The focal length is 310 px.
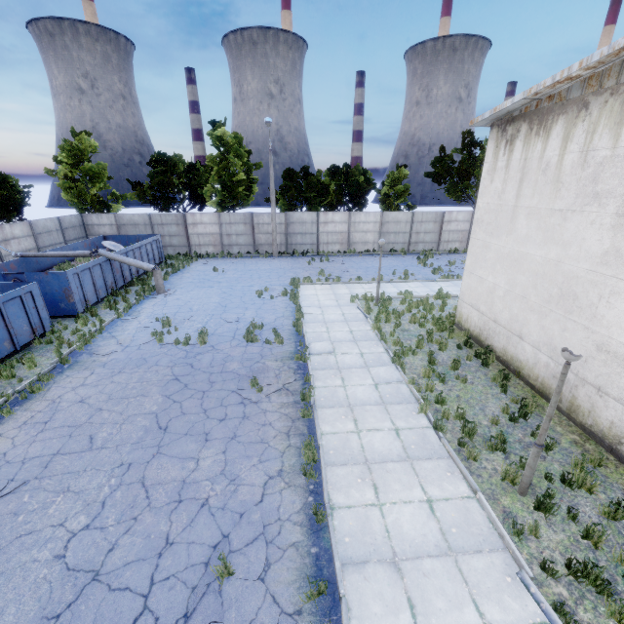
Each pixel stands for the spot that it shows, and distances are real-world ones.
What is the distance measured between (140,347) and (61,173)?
2452cm

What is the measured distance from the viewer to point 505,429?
816cm

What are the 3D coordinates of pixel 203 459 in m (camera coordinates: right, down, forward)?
(-2.53, 3.44, 7.27)

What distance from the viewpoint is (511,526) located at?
584 centimetres

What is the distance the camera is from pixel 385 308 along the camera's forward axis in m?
16.1

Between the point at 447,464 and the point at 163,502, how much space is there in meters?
6.15

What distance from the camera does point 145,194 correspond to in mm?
30734

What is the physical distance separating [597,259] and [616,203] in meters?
1.30

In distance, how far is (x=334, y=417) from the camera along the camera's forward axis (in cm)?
857

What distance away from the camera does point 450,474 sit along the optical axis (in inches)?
271

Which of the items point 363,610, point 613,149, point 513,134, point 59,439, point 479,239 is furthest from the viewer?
point 479,239

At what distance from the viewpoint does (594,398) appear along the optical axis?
25.4 ft

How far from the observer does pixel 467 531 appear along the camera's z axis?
226 inches

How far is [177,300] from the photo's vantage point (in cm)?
1730

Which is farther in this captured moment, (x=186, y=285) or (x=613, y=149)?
(x=186, y=285)

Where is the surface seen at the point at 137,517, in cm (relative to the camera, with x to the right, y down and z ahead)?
(-335, 395, 600)

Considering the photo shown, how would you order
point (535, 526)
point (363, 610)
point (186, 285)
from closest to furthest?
1. point (363, 610)
2. point (535, 526)
3. point (186, 285)

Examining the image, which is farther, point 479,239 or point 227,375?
point 479,239

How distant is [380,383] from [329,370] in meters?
1.81

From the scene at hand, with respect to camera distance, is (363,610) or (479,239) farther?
(479,239)

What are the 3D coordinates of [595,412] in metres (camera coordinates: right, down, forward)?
(7.03, 2.50, 7.74)

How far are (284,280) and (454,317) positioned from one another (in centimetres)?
1088

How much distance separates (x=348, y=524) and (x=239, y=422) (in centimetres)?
379
